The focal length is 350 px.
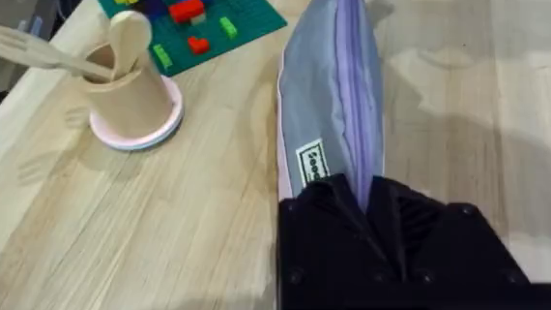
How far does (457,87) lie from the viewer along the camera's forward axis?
335 mm

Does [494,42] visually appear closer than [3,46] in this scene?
No

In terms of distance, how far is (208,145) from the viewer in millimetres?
304

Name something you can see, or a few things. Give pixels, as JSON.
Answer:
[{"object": "bag", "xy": [331, 86]}]

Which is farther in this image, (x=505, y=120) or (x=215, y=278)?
(x=505, y=120)

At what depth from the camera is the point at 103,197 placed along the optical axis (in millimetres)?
281

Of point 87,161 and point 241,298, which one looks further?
point 87,161

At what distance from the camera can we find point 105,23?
0.384 m

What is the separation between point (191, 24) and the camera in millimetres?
372

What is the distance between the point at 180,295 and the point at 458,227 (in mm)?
189

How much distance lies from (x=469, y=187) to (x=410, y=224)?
0.182 metres

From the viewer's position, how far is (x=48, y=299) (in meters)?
0.242

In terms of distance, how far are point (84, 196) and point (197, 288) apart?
0.122m

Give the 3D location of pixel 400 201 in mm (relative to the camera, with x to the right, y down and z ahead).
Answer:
(52, 19, 146)

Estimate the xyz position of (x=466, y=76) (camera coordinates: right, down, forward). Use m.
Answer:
(0.184, -0.076, 0.343)

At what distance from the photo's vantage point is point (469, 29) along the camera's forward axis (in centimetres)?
37.4

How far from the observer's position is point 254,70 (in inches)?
13.70

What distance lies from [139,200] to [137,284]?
0.213ft
